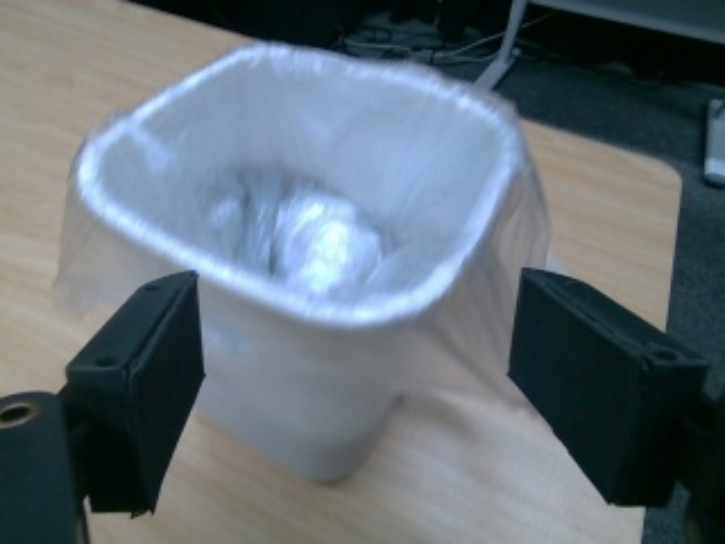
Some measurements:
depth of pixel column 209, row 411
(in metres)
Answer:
0.263 metres
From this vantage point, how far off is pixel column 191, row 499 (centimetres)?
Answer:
23.4 centimetres
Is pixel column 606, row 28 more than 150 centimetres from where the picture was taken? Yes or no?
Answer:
yes
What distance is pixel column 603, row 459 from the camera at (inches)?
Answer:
3.0 inches
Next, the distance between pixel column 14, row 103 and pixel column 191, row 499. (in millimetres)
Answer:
417 millimetres
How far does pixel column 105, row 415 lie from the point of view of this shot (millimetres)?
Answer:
62 millimetres
